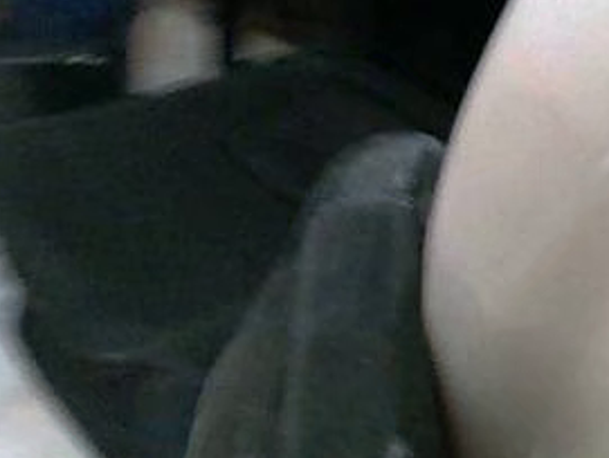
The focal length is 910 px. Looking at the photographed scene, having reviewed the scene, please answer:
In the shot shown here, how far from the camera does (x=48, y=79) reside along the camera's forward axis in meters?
1.053

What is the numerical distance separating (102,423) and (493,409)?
89.1cm

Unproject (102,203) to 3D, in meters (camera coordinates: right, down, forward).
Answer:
(-0.189, -0.026, 0.908)

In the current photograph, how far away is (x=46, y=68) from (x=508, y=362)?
3.417 ft

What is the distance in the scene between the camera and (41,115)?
3.567ft

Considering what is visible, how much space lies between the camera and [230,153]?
0.968 metres

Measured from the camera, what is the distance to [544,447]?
0.062m

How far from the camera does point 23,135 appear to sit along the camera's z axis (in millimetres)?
971

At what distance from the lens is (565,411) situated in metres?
0.061

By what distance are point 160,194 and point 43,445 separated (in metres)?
0.294

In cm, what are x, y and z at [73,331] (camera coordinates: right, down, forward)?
(-19.1, 8.5, 80.8)

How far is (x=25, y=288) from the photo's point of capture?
0.850m

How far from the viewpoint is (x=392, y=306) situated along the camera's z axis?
0.065m

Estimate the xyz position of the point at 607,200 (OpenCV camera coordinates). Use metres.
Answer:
(0.024, -0.002, 0.071)

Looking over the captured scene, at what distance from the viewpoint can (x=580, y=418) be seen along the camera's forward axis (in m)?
0.060
